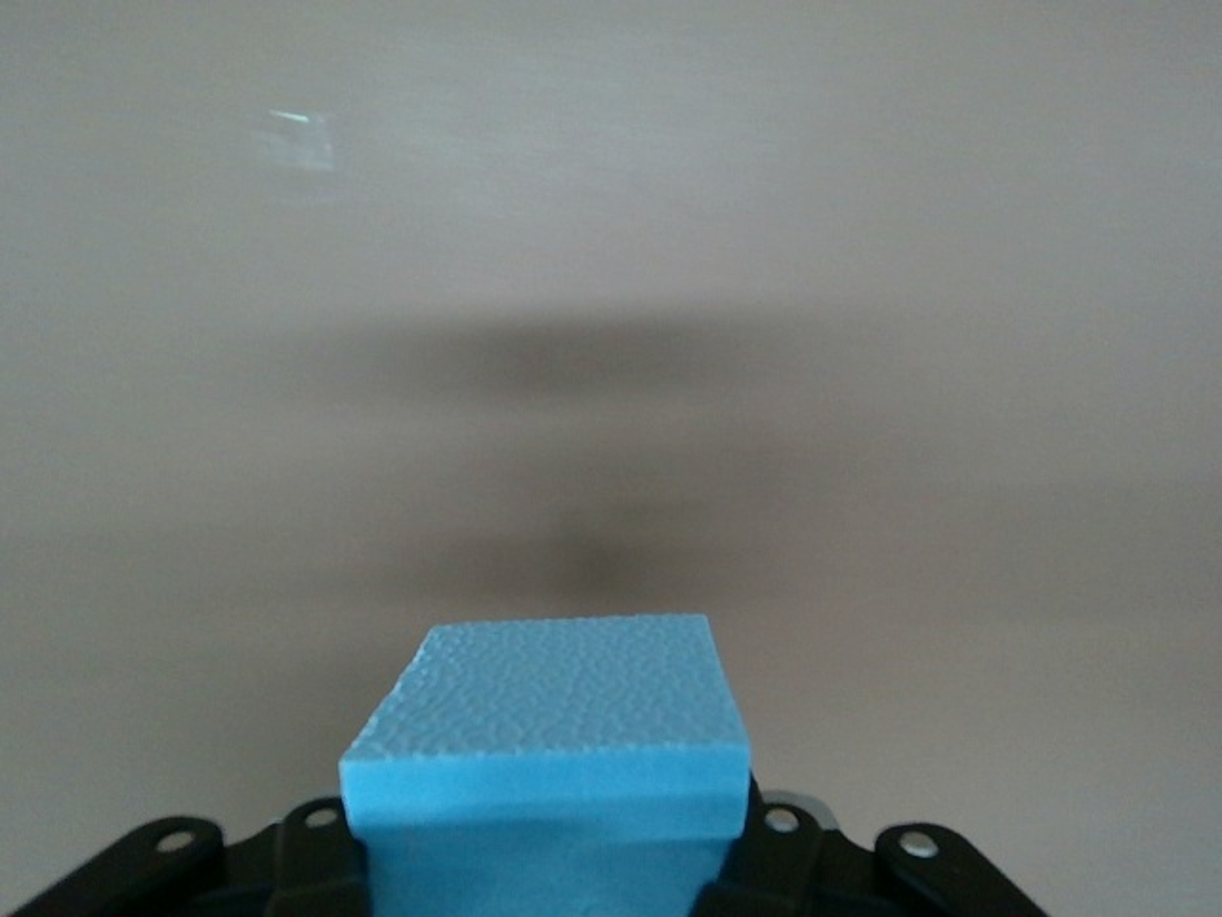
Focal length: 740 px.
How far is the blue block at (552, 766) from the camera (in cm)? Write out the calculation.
Real size ≈ 6.1 cm
Endpoints: (340, 766), (749, 766)
Apparent size = 749 - 340 = 409 px
Depth = focal length * real size / apparent size = 740 * 6.1 / 409 = 11.0 cm
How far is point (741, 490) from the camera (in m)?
0.310
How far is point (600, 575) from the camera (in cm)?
31.8
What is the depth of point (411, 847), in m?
0.109
